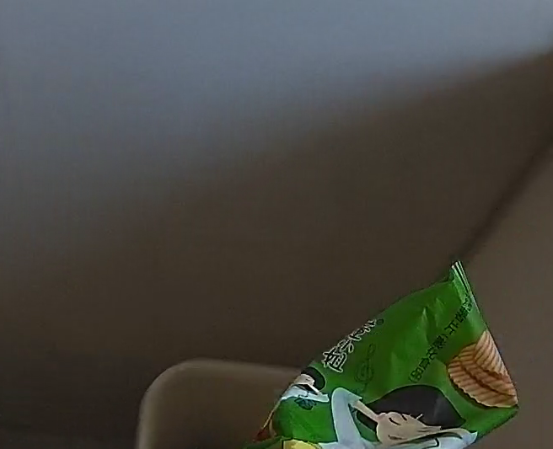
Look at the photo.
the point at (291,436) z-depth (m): 0.120
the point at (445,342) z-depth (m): 0.125
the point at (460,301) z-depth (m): 0.128
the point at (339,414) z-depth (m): 0.122
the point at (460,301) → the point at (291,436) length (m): 0.046
